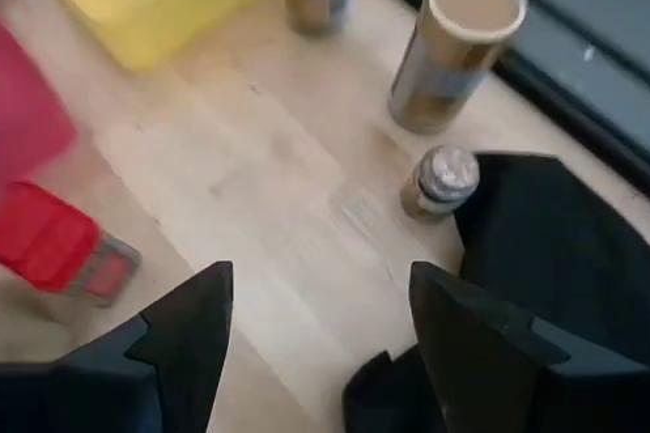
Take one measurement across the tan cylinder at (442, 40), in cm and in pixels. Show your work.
Actual span ≈ 5.6 cm
Edges: (417, 22), (486, 71)
Span in the image = √((486 - 417)² + (71 - 22)²) = 85 px
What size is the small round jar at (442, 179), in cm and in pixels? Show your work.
Actual span ≈ 6.5 cm
Edges: (408, 214), (471, 151)
Span in the image = √((471 - 408)² + (214 - 151)²) = 89 px
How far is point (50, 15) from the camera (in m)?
0.40
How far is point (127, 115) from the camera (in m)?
0.36
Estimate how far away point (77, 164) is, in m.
0.34
